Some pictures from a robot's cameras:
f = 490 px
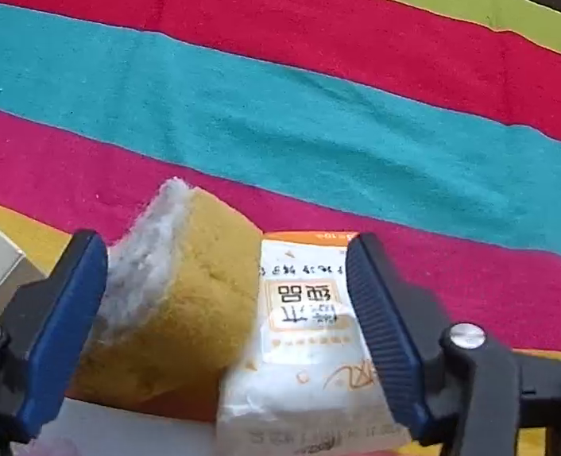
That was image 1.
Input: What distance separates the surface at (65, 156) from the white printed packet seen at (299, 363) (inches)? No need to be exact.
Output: roughly 5 in
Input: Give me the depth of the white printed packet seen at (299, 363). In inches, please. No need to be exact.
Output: roughly 5 in
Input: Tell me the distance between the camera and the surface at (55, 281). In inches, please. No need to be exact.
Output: roughly 4 in
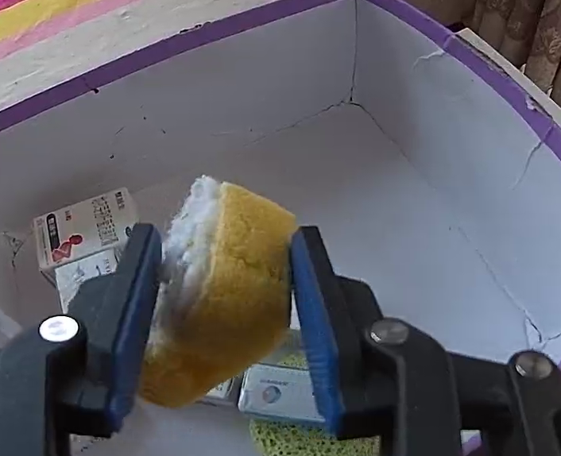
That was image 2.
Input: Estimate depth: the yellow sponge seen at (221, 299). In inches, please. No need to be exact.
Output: roughly 5 in
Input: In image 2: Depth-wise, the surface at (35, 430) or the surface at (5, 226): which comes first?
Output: the surface at (35, 430)
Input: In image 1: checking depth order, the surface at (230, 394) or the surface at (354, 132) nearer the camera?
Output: the surface at (230, 394)
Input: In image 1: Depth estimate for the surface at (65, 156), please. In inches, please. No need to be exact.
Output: roughly 7 in
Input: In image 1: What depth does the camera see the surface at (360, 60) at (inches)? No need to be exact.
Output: roughly 9 in
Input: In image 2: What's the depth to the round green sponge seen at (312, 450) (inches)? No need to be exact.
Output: roughly 10 in
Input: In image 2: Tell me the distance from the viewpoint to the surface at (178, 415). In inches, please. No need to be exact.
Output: roughly 11 in
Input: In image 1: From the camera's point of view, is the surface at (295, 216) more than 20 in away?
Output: nope
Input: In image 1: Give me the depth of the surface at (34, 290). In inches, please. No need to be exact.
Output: roughly 3 in
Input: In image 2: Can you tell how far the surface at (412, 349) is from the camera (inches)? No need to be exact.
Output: roughly 3 in
